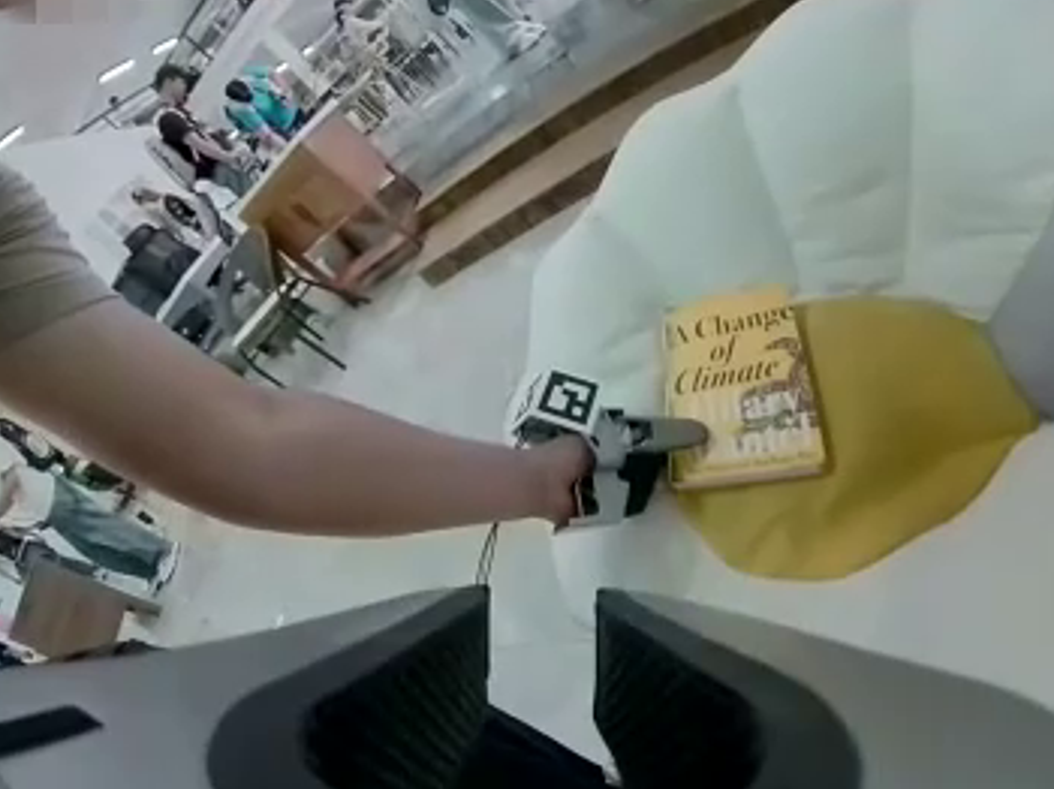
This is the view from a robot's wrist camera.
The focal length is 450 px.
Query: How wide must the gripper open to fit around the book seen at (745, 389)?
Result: 6.5 in
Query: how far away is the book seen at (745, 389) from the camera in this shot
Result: 19.1 in
